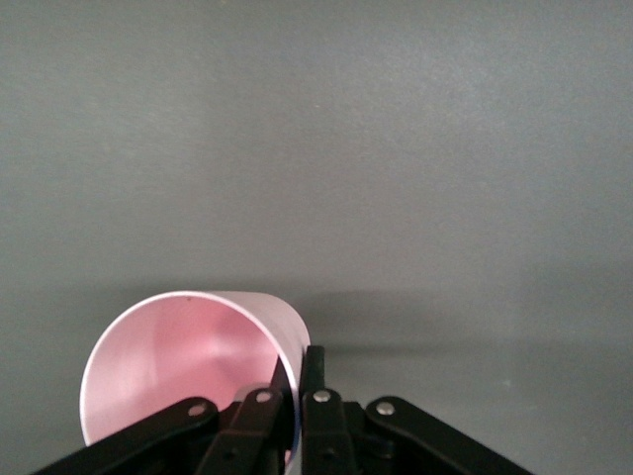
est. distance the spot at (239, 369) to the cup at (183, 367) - 1.4 in
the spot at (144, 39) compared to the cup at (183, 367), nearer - The cup at (183, 367)
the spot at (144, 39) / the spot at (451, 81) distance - 7.6 in
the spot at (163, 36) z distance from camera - 9.3 in
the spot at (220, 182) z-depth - 9.6 in
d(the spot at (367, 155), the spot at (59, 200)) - 7.9 in
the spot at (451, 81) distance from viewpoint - 9.3 in
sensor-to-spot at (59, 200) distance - 9.7 in
